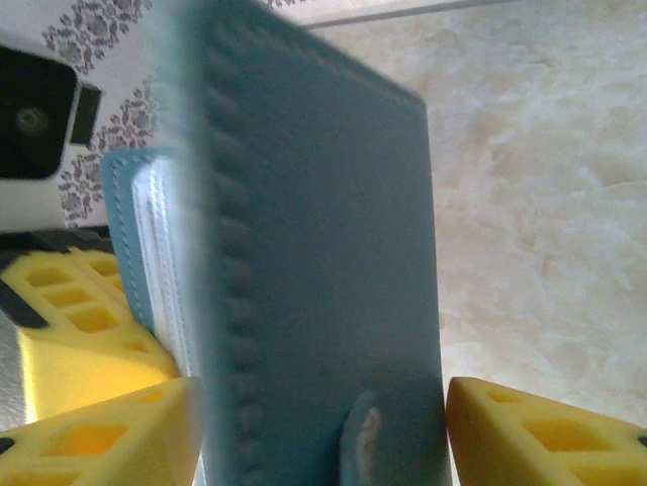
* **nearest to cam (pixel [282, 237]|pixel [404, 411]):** pixel [282, 237]
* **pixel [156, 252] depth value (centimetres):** 9.6
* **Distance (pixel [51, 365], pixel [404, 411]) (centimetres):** 8.1
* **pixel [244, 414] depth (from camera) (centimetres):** 6.2
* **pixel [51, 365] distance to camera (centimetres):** 9.0
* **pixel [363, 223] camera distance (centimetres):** 7.9
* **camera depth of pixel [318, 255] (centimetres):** 7.1
